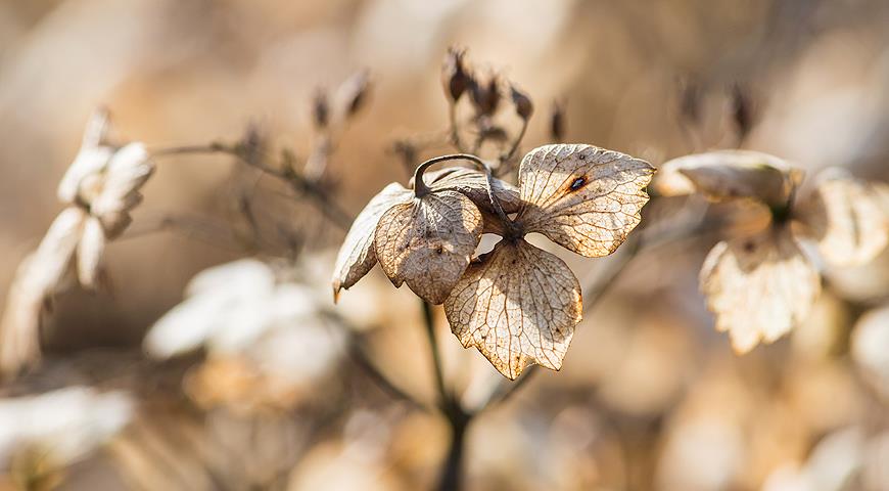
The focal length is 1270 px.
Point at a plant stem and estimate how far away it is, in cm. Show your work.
Position in the image: (435, 354)
Opposite edges: (424, 300), (445, 406)
Span in the image = sqrt((445 - 424)^2 + (406 - 300)^2) = 108 px
Actual span: about 1.2 cm
Distance from the camera = focal length * actual span / span in the image = 1270 * 1.2 / 108 = 14.1 cm
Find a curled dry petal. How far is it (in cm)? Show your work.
Position in the image: (730, 176)
Opposite edges: (658, 174), (800, 178)
Span in the image = sqrt((800 - 658)^2 + (178 - 174)^2) = 142 px
Actual span: about 1.5 cm
Distance from the camera = focal length * actual span / span in the image = 1270 * 1.5 / 142 = 13.4 cm
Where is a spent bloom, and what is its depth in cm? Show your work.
Position in the image: (517, 270)
Opposite edges: (333, 285), (646, 199)
Span in the image = sqrt((646 - 333)^2 + (285 - 199)^2) = 325 px
Actual span: about 2.8 cm
Distance from the camera = focal length * actual span / span in the image = 1270 * 2.8 / 325 = 10.9 cm
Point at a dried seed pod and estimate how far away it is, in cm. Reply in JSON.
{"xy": [455, 74], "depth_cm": 13.1}
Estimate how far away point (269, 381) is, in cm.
20.1
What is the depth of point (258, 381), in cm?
20.0
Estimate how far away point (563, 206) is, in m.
0.113
